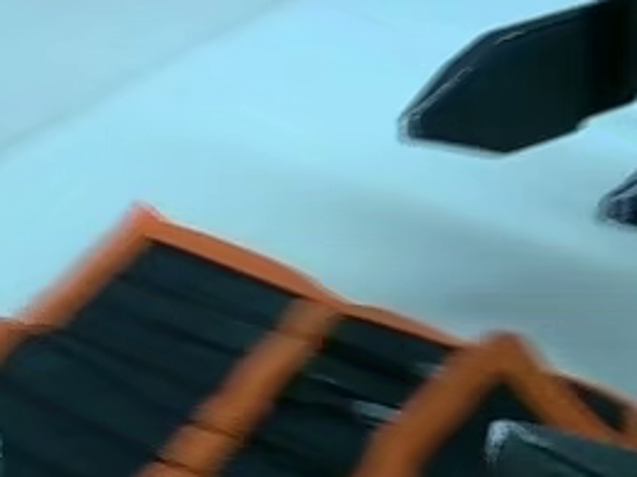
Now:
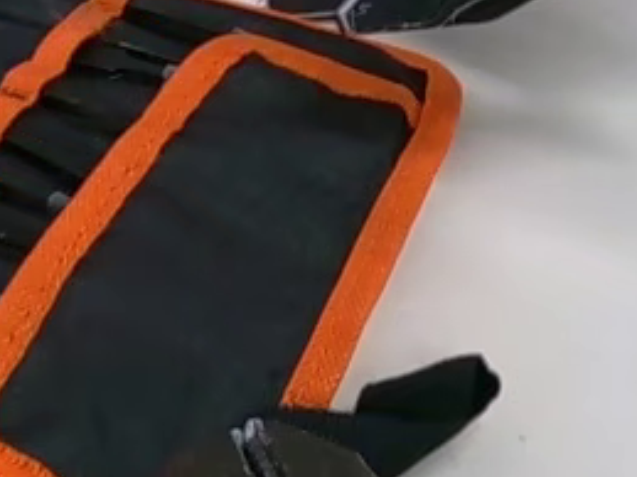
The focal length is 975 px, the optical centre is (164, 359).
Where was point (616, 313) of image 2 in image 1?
out of view
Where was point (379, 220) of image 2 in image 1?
out of view
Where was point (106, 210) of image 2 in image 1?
out of view
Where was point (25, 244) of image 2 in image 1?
out of view
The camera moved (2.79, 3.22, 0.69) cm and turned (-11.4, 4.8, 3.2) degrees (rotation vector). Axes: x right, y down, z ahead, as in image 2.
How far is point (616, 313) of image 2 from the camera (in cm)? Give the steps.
In image 1: out of view, so can't triangulate
Depth: about 20.8 cm
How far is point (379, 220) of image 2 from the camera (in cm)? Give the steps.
In image 1: out of view, so can't triangulate
Depth: about 21.4 cm
